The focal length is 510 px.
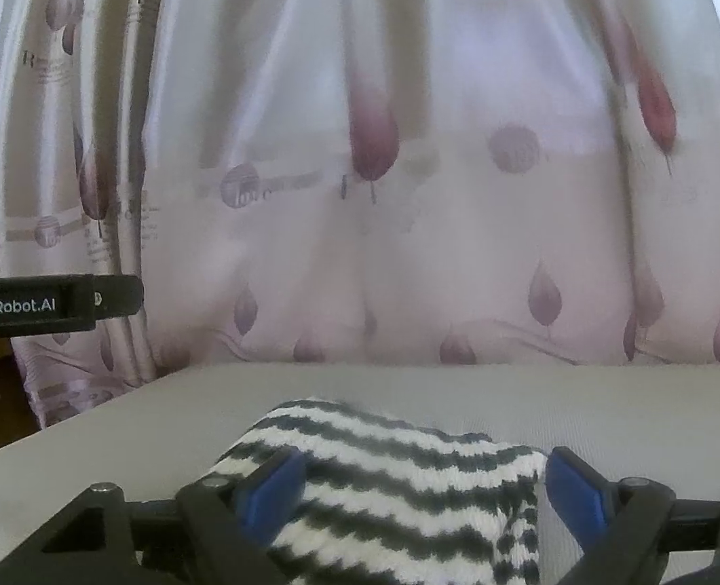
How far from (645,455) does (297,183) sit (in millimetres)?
648

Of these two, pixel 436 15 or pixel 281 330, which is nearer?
pixel 436 15

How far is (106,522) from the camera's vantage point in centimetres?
7.2

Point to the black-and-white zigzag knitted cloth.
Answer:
[404, 499]

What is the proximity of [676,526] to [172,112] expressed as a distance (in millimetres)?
933

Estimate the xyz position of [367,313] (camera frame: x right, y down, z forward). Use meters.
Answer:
(0.012, 0.032, 0.796)

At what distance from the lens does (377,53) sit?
0.683 meters

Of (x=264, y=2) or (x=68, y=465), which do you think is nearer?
(x=68, y=465)

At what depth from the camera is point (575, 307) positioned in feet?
2.317

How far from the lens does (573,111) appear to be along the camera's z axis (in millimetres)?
653

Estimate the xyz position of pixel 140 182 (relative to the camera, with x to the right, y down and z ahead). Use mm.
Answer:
(-412, -207, 867)

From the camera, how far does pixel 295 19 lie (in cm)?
77.2

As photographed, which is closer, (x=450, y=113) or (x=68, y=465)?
(x=68, y=465)

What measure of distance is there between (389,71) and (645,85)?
1.179 feet

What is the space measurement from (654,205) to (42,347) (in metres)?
1.262

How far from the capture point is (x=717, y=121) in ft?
1.839

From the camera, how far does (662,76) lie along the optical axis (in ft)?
1.828

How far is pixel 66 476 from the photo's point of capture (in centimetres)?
48.0
